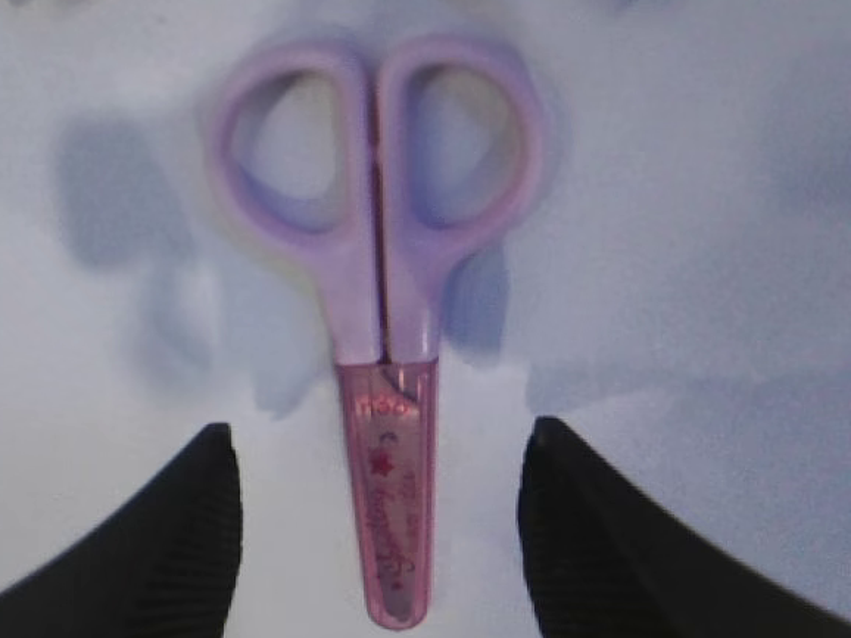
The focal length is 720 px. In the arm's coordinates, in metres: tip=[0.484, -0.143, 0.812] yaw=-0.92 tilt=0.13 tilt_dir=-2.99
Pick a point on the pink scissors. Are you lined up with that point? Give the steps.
Pink scissors: at (382, 264)
Spot straight below the gripper: (379, 394)
Offset right in the image ≈ 0.000 m
Offset up in the image ≈ 0.023 m
Image right, in the arm's axes = (cos(yaw), sin(yaw)) = (cos(-0.92), sin(-0.92)) = (0.606, -0.796)
Image up, in the arm's axes = (-sin(yaw), cos(yaw)) = (0.796, 0.606)
Move = offset right × image right + offset up × image up = 0.000 × (0.606, -0.796) + 0.023 × (0.796, 0.606) = (0.018, 0.014) m
Goal = tip + move = (0.484, -0.143) + (0.018, 0.014) = (0.502, -0.129) m
Length of the move = √(0.018² + 0.014²) = 0.023 m
Lined up (within 0.02 m)? 0.023 ≥ 0.02, so no
